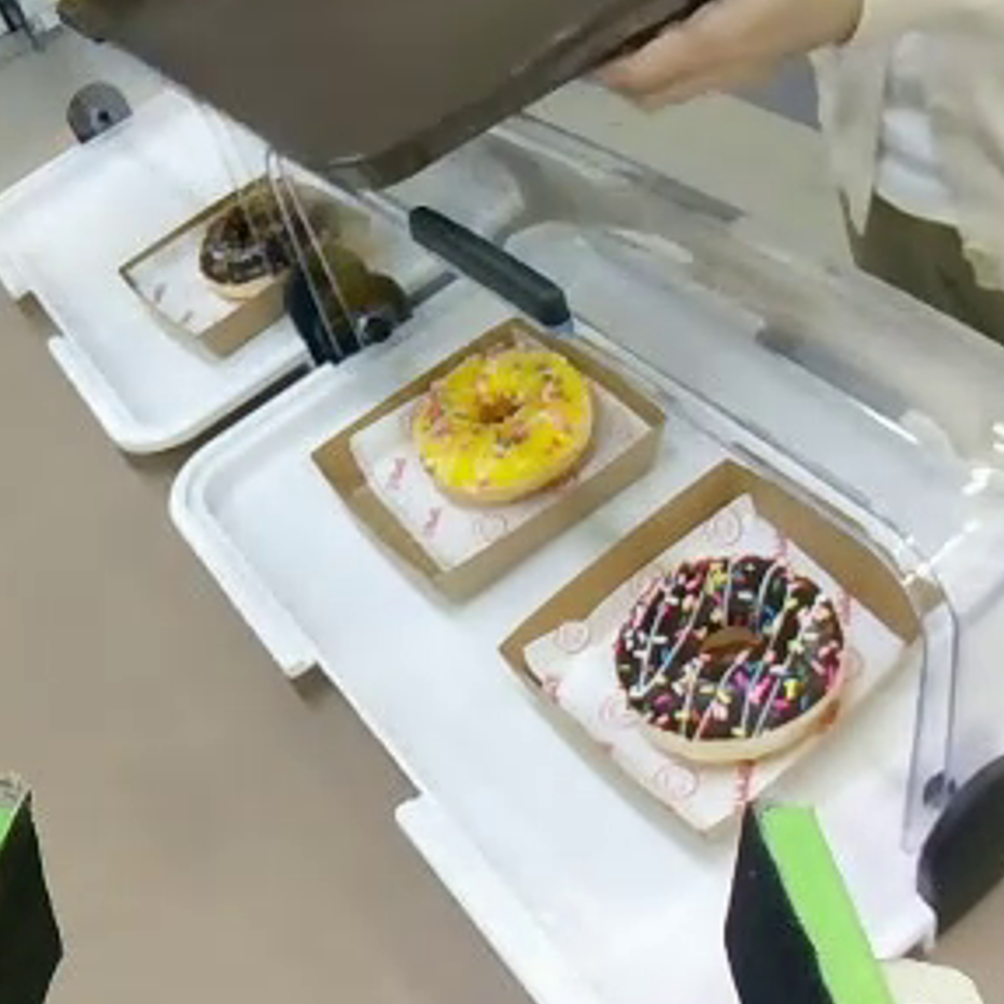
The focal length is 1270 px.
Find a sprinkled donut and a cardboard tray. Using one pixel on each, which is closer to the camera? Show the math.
Sprinkled donut: at (729, 652), depth ≈ 48.8 cm
Cardboard tray: at (334, 456), depth ≈ 67.2 cm
Comparison: 48.8 < 67.2
Closer: sprinkled donut
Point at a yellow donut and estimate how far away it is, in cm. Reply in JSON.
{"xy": [505, 425], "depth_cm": 63.4}
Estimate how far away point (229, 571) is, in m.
0.643
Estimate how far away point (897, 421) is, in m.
0.568
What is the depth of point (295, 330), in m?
0.735
